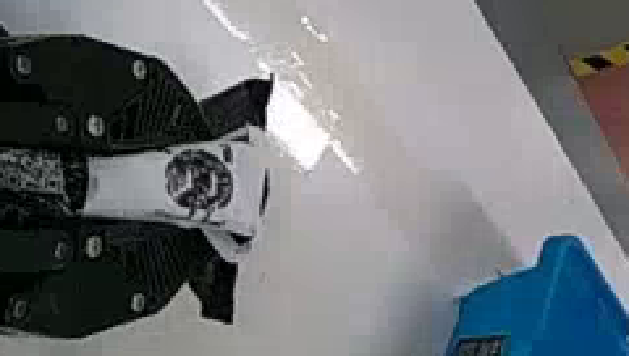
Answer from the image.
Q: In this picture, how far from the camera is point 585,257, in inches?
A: 12.2 in
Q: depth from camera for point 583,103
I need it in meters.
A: 2.485 m
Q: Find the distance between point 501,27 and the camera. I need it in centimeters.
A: 207.1 cm
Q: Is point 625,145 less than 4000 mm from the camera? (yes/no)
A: Yes
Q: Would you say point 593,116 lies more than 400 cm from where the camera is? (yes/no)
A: No
